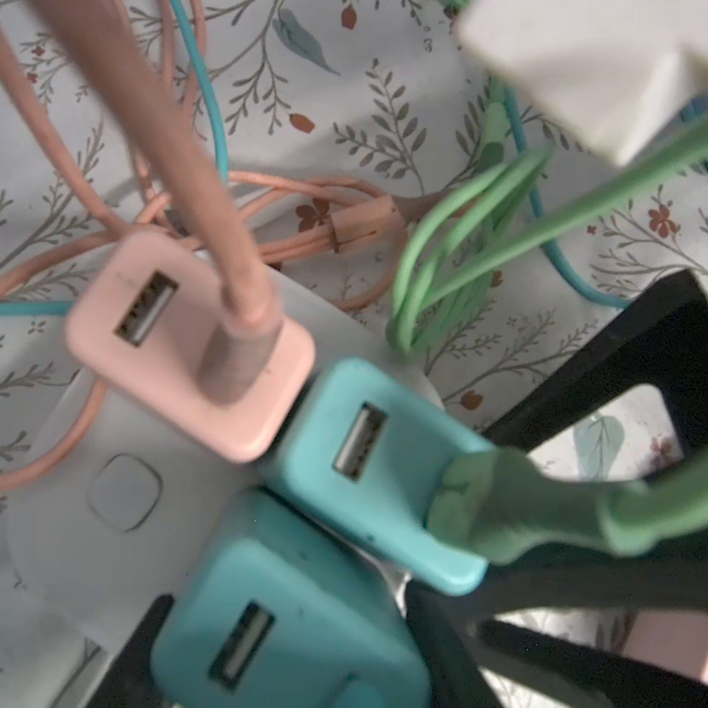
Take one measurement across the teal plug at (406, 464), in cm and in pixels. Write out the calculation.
Actual size ≈ 2.9 cm
Endpoints: (356, 544), (442, 410)
Size in the image = √((442 − 356)² + (544 − 410)²) = 159 px
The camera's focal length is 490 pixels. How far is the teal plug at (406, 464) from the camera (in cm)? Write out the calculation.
Depth = focal length × actual size ÷ size in the image = 490 × 2.9 ÷ 159 = 8.9 cm
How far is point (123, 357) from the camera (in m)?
0.085
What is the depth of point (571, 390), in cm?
11.8
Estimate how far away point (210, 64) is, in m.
0.181
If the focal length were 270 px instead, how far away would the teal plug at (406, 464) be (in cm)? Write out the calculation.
Depth = focal length × actual size ÷ size in the image = 270 × 2.9 ÷ 159 = 4.9 cm
